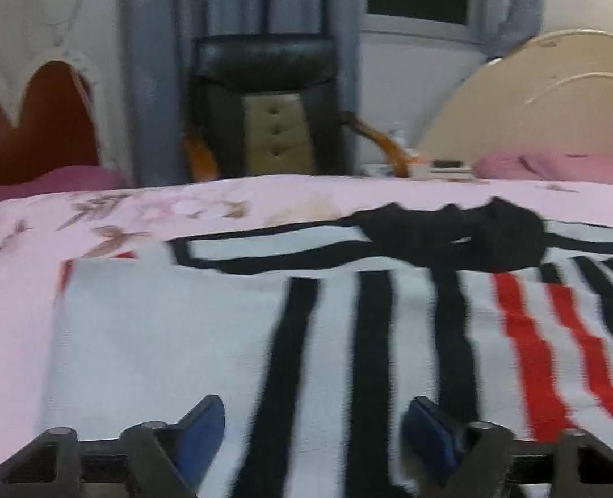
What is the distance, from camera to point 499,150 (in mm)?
1566

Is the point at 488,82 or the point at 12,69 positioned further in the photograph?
the point at 488,82

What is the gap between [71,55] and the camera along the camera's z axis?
3.962 ft

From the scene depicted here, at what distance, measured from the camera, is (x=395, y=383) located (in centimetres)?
15.2

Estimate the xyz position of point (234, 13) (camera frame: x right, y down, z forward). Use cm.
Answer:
(-22.7, -75.1, 119.5)

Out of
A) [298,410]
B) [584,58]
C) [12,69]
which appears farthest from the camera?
[584,58]

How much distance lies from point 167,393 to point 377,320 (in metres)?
0.092

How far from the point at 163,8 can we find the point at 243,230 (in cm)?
121.6

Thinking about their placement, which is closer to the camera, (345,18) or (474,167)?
(345,18)

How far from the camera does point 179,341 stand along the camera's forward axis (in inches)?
6.84

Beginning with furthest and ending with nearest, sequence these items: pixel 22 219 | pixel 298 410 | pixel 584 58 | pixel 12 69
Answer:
pixel 584 58 > pixel 12 69 > pixel 22 219 > pixel 298 410

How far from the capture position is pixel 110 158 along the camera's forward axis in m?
1.382

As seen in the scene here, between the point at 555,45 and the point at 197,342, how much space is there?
1.811 m

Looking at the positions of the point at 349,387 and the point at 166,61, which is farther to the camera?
the point at 166,61

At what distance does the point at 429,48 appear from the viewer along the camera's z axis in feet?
4.742

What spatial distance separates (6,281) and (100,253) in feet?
0.236

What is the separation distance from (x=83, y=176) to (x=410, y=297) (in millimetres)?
1383

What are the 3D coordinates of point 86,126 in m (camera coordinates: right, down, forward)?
(-0.756, -0.447, 1.309)

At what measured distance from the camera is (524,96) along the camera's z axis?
1.466 metres

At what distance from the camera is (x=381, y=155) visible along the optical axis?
4.909ft

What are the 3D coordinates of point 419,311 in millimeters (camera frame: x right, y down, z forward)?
(51, 27, 186)

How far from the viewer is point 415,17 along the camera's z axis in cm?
141.1

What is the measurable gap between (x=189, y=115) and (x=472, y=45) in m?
1.090
